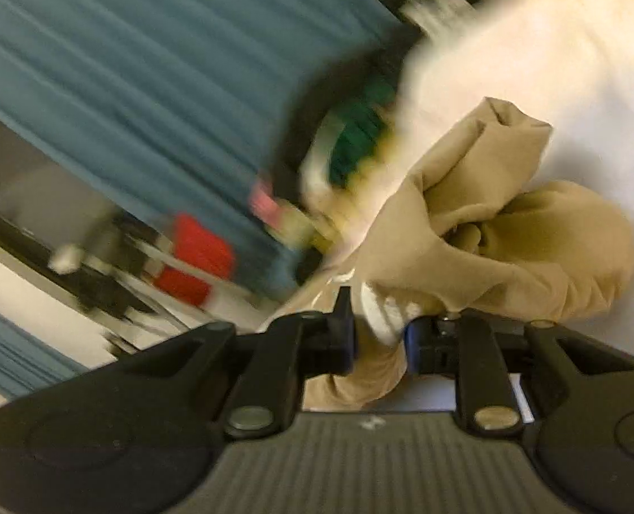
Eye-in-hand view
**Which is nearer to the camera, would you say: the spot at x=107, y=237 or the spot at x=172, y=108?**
the spot at x=107, y=237

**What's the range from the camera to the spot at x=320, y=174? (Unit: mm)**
I'd estimate 1123 mm.

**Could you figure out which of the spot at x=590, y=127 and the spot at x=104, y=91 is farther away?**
Farther: the spot at x=104, y=91

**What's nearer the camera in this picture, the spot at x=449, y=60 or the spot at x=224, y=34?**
The spot at x=449, y=60 is closest.

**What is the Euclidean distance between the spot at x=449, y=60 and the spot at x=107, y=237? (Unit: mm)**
Around 1105 mm, point to point.

